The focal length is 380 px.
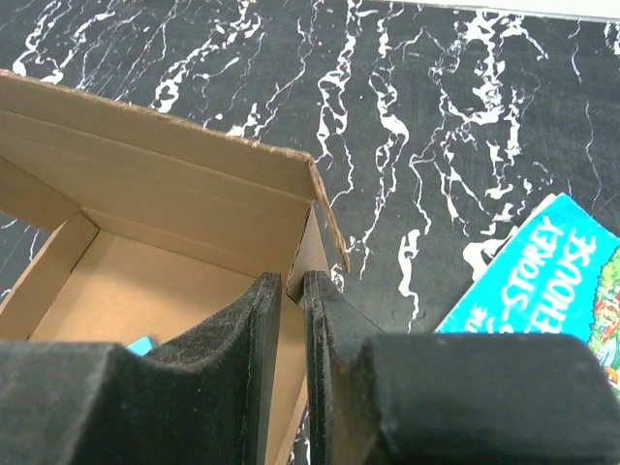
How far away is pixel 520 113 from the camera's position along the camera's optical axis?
1.091 ft

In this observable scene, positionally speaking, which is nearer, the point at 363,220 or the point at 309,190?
the point at 309,190

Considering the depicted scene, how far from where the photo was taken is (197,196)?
179mm

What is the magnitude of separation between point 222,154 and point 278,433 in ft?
0.584

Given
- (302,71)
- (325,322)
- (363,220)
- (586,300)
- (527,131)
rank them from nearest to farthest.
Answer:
(325,322) → (586,300) → (363,220) → (527,131) → (302,71)

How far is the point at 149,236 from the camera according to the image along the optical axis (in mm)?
267

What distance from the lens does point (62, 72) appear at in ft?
1.272

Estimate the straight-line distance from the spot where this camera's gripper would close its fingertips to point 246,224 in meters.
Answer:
0.053

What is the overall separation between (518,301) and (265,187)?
0.179m

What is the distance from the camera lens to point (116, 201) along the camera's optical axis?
223 millimetres

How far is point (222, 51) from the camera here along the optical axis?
1.277 feet

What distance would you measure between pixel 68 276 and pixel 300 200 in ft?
0.715

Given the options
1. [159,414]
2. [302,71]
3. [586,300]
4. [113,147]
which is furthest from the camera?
[302,71]

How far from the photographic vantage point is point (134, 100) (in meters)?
0.365

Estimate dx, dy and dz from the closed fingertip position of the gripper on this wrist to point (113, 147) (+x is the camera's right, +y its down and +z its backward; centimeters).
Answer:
(-7.5, -5.4, -1.0)

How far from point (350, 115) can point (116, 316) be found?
24.9 centimetres

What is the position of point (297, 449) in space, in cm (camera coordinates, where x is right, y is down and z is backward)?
(-0.8, 12.8, -22.7)

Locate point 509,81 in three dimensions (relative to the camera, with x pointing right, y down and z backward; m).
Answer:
(0.184, -0.143, -0.350)

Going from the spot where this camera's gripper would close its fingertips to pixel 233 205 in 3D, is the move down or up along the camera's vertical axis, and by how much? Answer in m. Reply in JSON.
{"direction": "up", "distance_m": 0.031}

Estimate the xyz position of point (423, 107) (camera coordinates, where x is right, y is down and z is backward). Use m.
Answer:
(0.102, -0.116, -0.341)

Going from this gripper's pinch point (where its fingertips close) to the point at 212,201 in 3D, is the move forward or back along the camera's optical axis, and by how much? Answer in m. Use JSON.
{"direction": "forward", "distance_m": 0.030}

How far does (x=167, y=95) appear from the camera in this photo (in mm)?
365

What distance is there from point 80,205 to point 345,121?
0.219m

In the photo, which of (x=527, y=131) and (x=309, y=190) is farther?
(x=527, y=131)

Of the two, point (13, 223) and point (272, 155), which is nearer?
point (272, 155)

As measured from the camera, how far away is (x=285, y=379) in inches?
9.65

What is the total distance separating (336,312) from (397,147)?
25.3 cm
